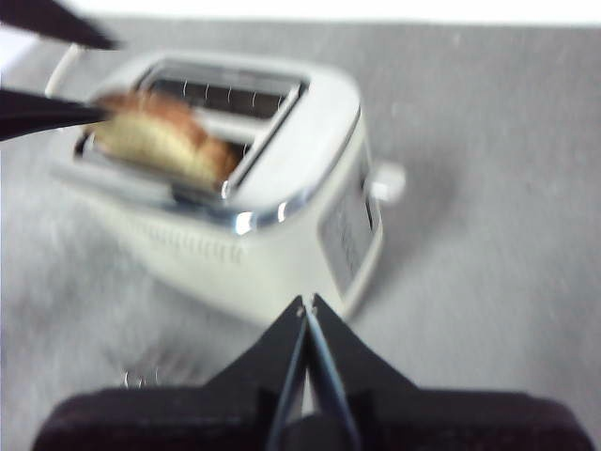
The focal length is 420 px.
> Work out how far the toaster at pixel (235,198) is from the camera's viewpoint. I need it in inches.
around 10.3 in
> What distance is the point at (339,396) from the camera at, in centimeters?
around 8.0 cm
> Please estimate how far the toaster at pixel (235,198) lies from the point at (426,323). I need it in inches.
around 8.4 in
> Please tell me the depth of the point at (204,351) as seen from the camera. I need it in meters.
around 0.405 m
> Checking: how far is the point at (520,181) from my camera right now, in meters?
around 0.435 m
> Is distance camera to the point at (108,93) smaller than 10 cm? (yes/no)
no
